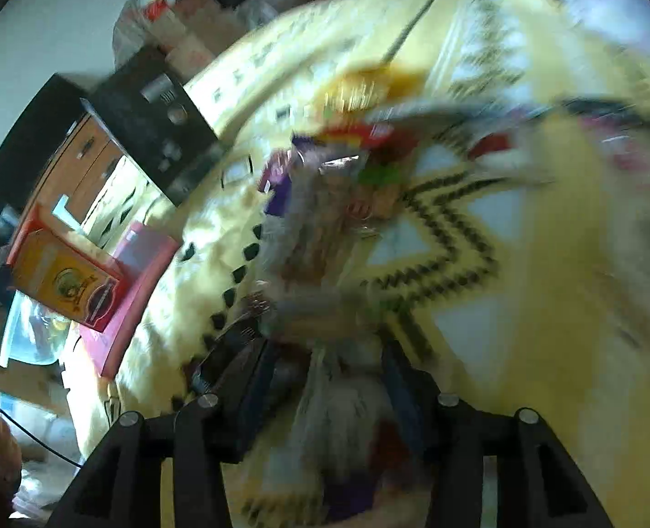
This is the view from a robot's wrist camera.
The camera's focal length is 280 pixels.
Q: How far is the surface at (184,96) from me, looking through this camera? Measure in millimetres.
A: Approx. 250 mm.
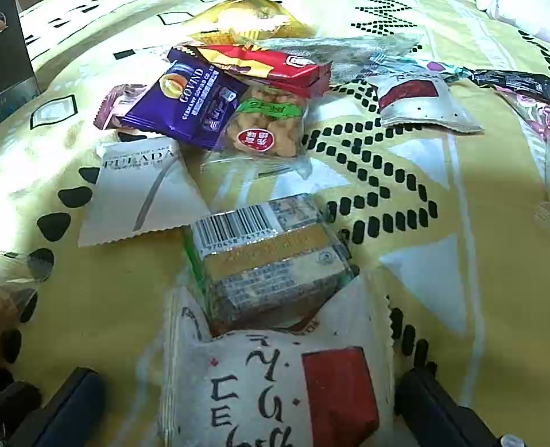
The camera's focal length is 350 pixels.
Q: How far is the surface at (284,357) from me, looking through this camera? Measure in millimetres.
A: Approx. 70 mm.
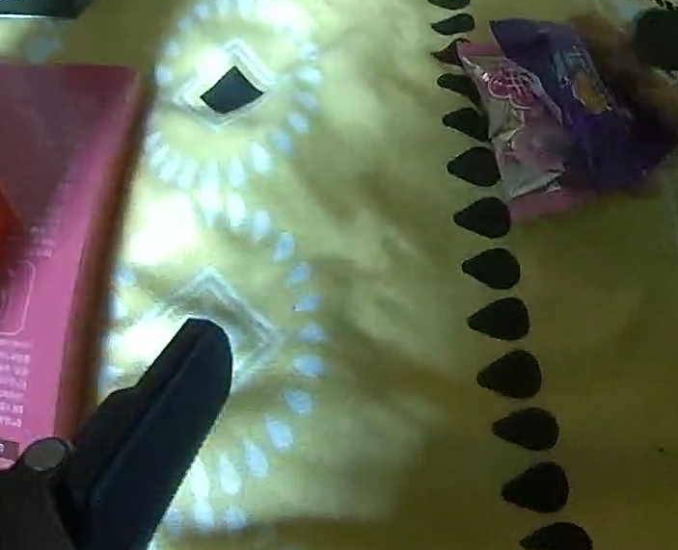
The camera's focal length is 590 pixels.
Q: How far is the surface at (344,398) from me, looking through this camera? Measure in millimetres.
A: Approx. 163 mm.
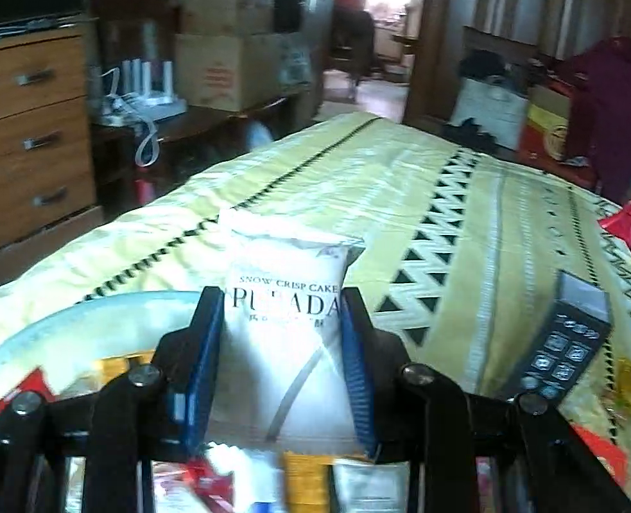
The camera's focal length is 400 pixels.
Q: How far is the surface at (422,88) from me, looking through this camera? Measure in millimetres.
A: Approx. 1935 mm.
